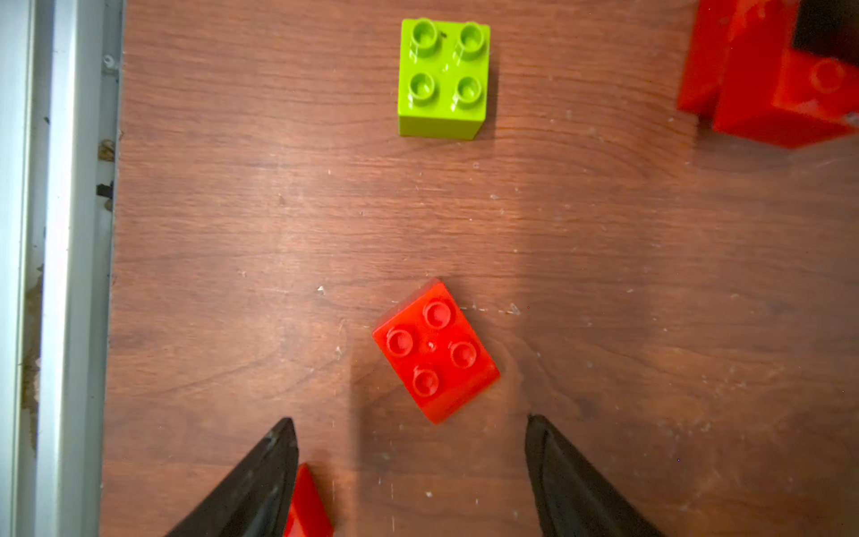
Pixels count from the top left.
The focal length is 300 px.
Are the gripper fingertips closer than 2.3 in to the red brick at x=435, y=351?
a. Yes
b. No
a.
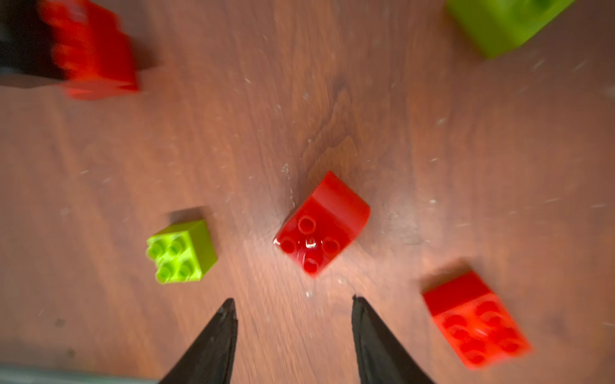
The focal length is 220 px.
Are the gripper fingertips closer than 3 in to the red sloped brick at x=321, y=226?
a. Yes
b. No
a.
